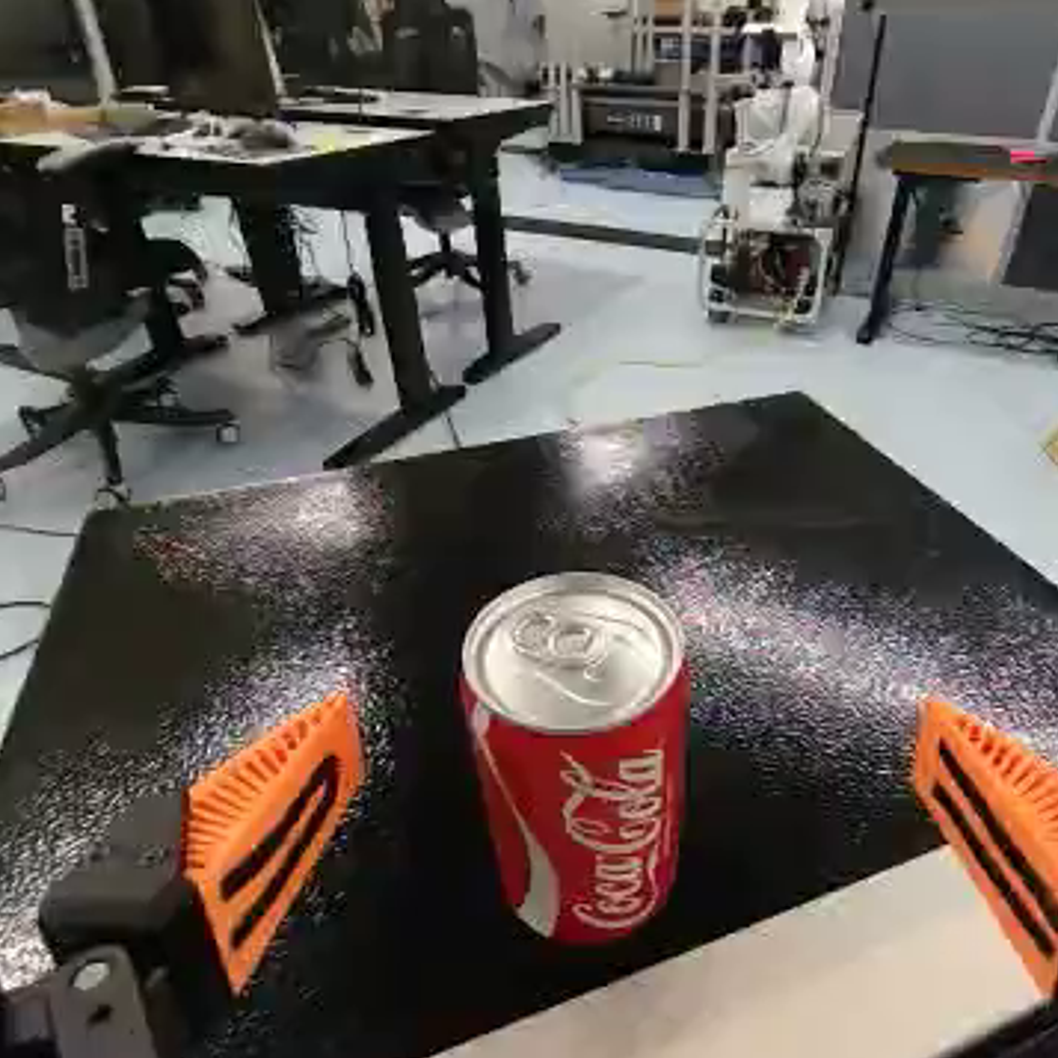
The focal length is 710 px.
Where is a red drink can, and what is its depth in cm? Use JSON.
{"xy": [579, 653], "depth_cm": 17.6}
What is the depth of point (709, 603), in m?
0.352
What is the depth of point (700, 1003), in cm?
20.9
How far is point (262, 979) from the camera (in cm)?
21.5
